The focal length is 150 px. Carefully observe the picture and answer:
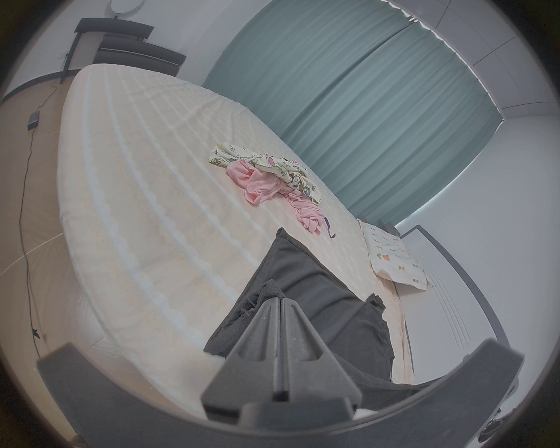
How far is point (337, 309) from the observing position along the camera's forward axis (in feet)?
1.06

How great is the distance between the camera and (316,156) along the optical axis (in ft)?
5.00

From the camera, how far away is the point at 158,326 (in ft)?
0.38

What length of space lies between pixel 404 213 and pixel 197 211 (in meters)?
1.93

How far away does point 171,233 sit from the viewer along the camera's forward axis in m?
0.19

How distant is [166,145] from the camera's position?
10.85 inches

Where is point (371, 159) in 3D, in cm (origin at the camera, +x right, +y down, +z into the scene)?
(93.3, -65.7, 132.6)

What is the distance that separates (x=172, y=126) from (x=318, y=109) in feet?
4.99

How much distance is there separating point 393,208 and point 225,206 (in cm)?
178.3

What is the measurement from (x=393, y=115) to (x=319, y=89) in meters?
0.79

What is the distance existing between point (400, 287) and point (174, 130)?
1.36 m

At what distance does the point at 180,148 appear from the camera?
304 mm

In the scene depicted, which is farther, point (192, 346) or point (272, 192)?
point (272, 192)

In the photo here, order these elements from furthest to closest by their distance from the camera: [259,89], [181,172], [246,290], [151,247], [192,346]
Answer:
1. [259,89]
2. [181,172]
3. [246,290]
4. [151,247]
5. [192,346]

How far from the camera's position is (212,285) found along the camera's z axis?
0.19 meters

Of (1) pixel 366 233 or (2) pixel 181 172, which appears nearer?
(2) pixel 181 172

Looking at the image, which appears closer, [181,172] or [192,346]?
[192,346]

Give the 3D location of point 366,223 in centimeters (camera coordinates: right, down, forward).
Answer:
(74.7, -0.4, 119.1)

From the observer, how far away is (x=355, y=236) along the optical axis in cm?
87.3

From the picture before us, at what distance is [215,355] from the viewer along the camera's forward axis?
0.13 m

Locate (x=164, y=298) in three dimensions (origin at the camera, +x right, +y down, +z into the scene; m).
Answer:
(-0.133, 0.086, 0.140)

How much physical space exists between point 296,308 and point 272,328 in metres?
0.02

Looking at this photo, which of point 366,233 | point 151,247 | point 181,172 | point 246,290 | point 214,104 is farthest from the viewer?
point 366,233
